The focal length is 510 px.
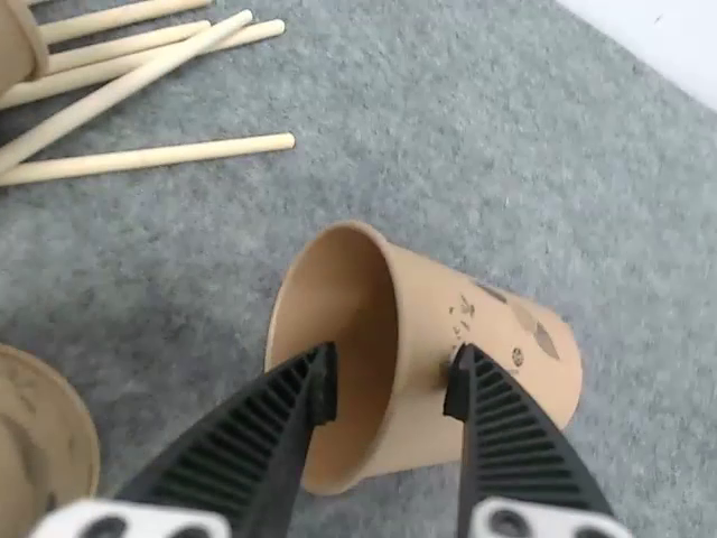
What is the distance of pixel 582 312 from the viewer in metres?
0.262

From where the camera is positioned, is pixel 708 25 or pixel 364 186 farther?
pixel 708 25

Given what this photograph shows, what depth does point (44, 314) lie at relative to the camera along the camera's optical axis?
0.492 ft

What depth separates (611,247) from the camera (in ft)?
0.943

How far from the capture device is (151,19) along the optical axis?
0.649 feet

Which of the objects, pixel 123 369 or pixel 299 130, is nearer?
pixel 123 369

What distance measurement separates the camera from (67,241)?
15.7 cm

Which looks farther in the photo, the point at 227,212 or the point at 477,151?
the point at 477,151

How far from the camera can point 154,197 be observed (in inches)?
6.81

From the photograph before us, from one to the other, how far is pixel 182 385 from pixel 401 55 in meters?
0.185

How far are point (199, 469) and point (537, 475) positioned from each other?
0.188ft

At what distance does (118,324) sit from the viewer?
15.7 cm

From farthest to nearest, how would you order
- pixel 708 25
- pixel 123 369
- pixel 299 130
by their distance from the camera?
1. pixel 708 25
2. pixel 299 130
3. pixel 123 369

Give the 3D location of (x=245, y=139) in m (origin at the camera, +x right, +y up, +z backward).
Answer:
(-0.040, 0.049, -0.194)

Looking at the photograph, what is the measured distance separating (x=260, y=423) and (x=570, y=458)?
5.7 centimetres

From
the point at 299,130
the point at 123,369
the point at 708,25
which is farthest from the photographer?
the point at 708,25

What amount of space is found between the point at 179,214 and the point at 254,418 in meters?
0.097

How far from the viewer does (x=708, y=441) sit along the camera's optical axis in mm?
274

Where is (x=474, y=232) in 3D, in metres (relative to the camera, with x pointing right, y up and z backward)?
(0.058, 0.016, -0.242)

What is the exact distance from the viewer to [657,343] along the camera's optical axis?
28.1cm

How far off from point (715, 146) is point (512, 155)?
8.39 inches

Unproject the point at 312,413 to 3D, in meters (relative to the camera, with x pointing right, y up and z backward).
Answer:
(-0.009, -0.034, -0.120)

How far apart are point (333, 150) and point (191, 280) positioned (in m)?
0.081
